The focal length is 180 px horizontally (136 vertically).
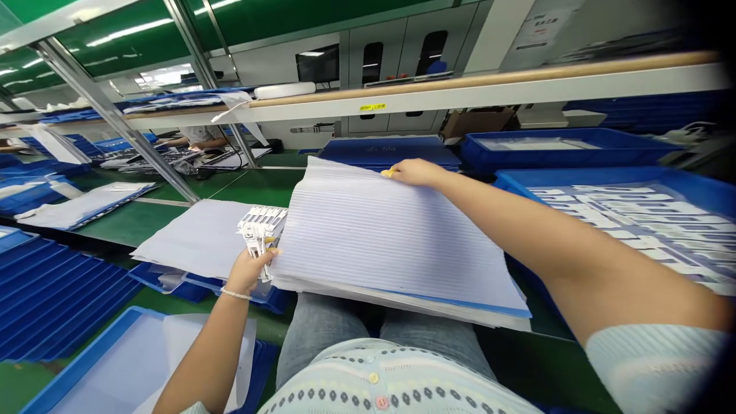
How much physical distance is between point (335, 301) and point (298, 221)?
0.421 metres

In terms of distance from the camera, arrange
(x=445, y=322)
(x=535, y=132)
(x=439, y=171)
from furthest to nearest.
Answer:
(x=535, y=132) → (x=445, y=322) → (x=439, y=171)

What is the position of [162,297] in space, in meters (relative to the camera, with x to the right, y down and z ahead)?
(-1.340, 0.812, 0.854)

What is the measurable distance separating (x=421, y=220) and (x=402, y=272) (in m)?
0.135

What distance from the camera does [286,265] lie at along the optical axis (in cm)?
32.6

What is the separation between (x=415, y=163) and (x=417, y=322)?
530 mm

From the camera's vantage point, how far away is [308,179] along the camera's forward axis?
15.20 inches

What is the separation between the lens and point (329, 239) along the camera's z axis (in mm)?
347

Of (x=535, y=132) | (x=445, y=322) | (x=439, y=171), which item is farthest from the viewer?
(x=535, y=132)

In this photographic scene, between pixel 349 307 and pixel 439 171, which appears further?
pixel 349 307

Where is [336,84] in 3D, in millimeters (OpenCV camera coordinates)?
(-248, -1220, 1357)

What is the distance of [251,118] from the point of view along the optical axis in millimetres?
405

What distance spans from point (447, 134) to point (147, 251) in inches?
71.61

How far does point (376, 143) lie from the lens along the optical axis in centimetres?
85.3

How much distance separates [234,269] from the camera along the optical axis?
272 mm

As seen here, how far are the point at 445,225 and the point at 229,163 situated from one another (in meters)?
1.456

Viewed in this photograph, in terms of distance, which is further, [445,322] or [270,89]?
[445,322]

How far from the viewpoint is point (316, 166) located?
1.336 feet

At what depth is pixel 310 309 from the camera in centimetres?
49.8

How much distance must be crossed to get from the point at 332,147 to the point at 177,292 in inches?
50.82

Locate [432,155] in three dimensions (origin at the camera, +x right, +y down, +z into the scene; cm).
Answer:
(22.0, -25.4, 77.1)

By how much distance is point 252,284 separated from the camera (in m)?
0.279
